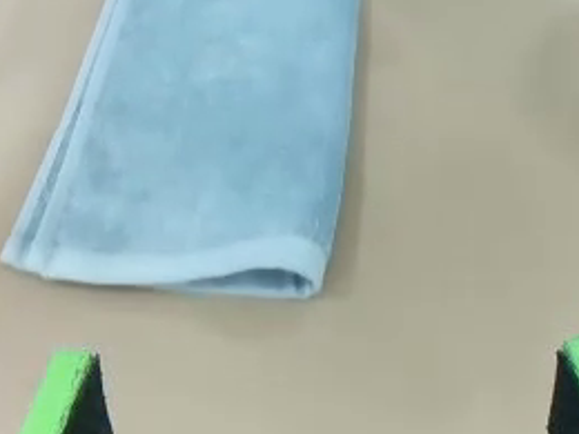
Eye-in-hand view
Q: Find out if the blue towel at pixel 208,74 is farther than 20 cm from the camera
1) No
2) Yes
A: 2
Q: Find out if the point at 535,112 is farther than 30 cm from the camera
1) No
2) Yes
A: 2
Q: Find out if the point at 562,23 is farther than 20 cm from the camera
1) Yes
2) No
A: 1
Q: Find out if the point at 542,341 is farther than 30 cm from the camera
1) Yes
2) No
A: 1
